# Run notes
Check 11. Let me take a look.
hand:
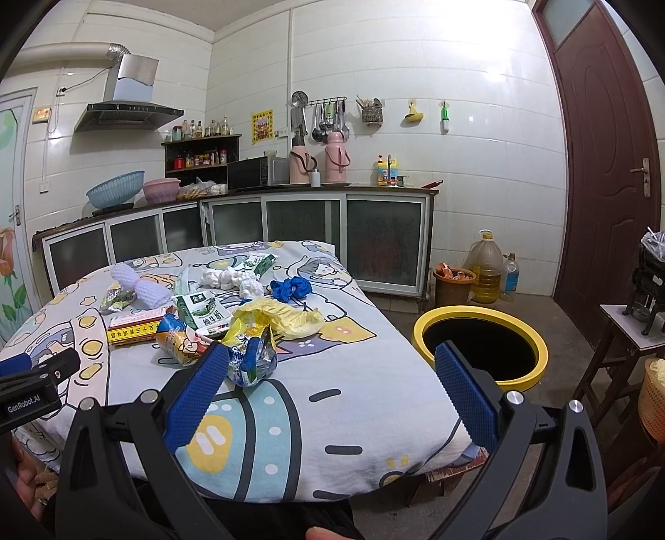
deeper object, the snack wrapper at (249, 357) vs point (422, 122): Point (422, 122)
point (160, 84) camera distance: 161.2 cm
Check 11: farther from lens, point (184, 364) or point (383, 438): Point (184, 364)
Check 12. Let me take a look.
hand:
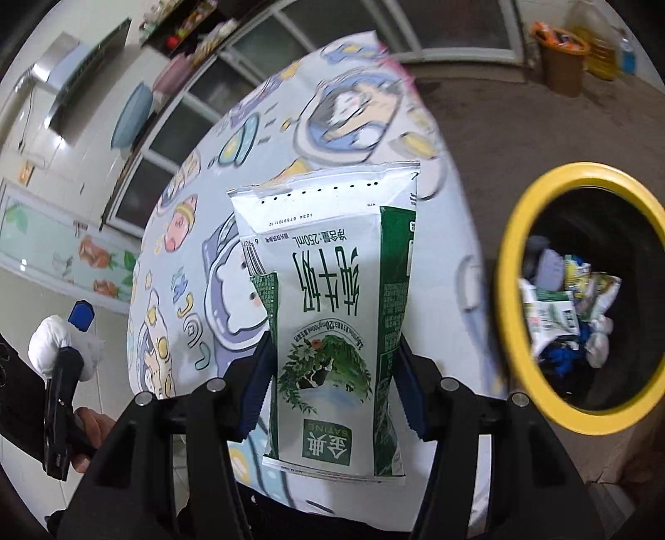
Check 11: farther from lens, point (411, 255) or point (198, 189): Point (198, 189)
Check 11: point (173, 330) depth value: 24.8 cm
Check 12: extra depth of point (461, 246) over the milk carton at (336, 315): 10.2 cm
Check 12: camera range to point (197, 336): 33.8 cm
